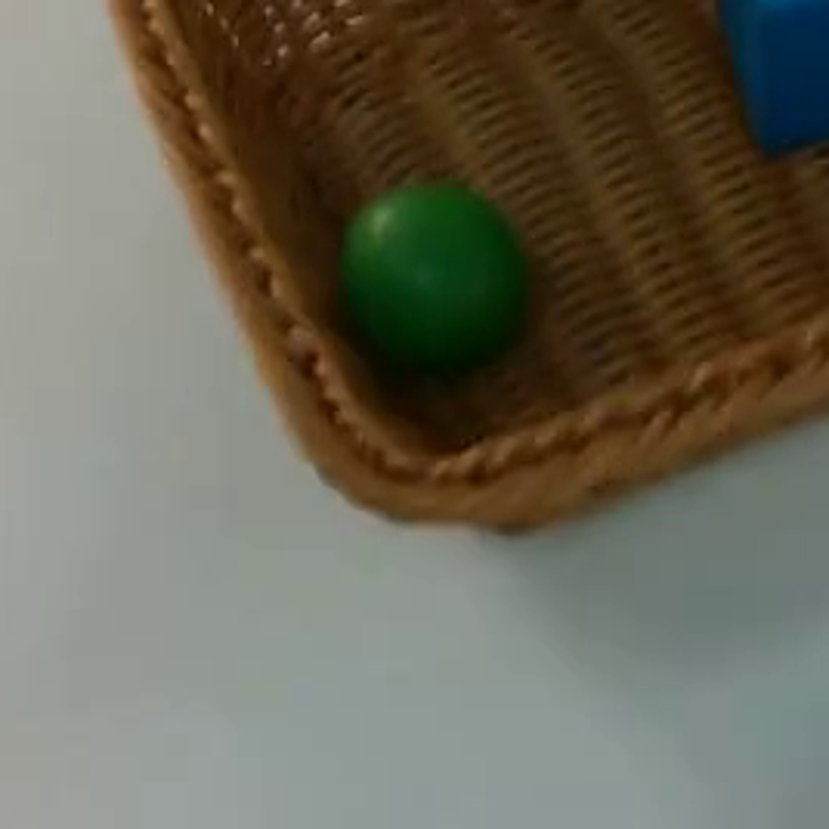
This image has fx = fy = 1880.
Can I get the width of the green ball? 4.1 cm.
